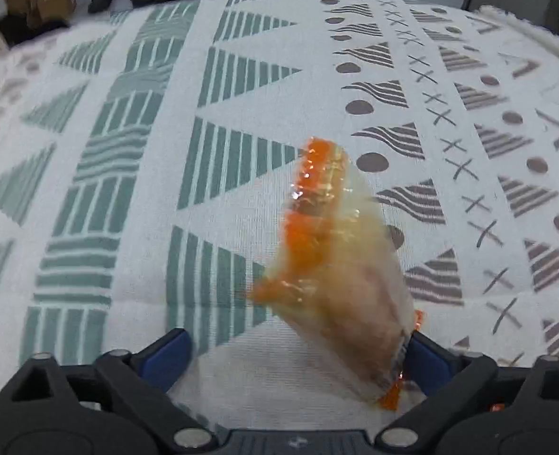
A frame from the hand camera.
**Question:** How much further away from here is point (x=332, y=8) than point (x=145, y=139)?
**Answer:** Along the optical axis, point (x=332, y=8) is offset behind point (x=145, y=139) by 8.9 cm.

**Question:** Give me the depth of point (x=518, y=406).
**Answer:** The camera is separated from point (x=518, y=406) by 5.6 cm.

**Question:** Please estimate how far point (x=518, y=406) lies from point (x=529, y=23).
**Answer:** The estimated distance from point (x=529, y=23) to point (x=518, y=406) is 48.4 cm.

